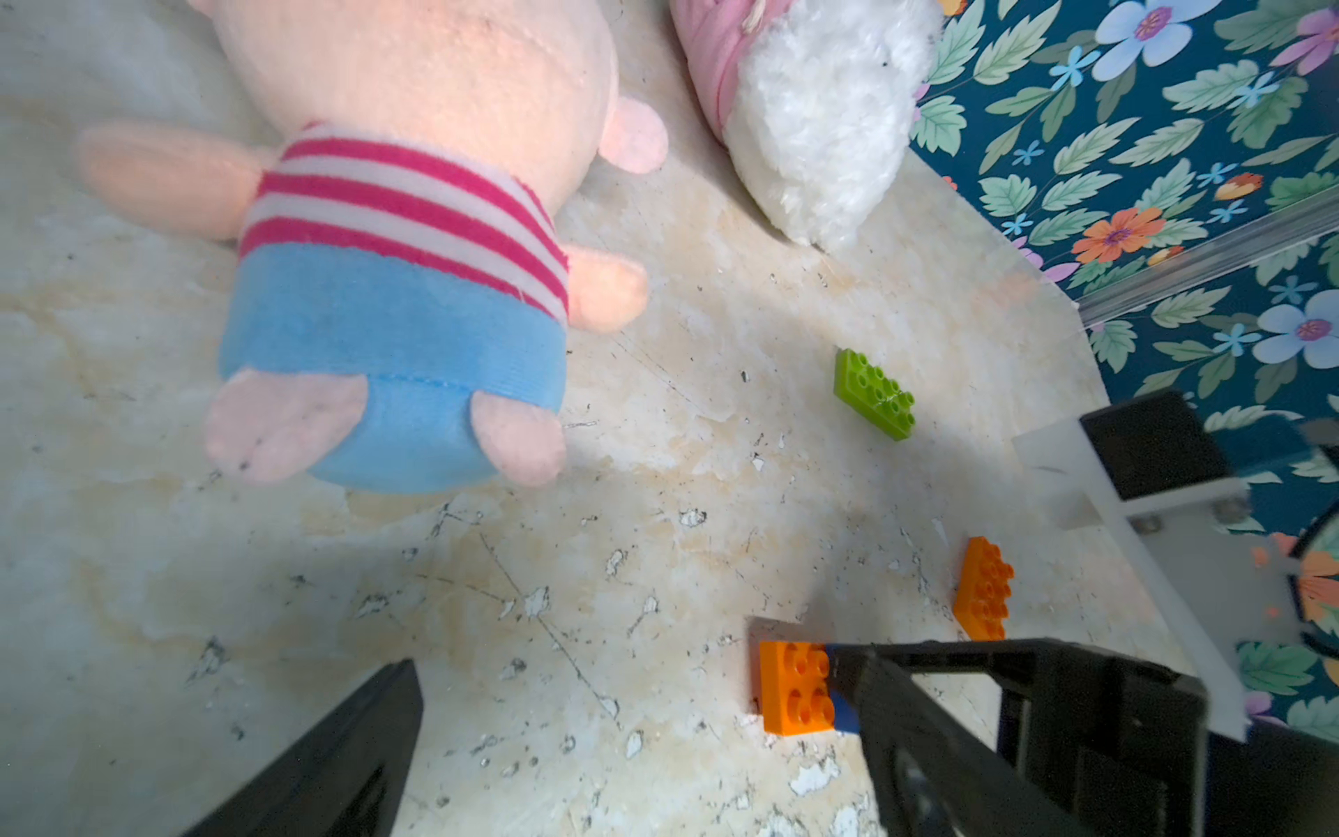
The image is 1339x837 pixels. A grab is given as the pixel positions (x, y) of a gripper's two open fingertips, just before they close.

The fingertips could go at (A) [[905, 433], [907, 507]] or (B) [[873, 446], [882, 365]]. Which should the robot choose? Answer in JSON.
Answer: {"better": "B", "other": "finger_hits_object"}

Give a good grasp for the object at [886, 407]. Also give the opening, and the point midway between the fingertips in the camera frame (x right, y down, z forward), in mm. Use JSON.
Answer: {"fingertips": [[835, 324], [877, 453]], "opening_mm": 86, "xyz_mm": [138, -21, 305]}

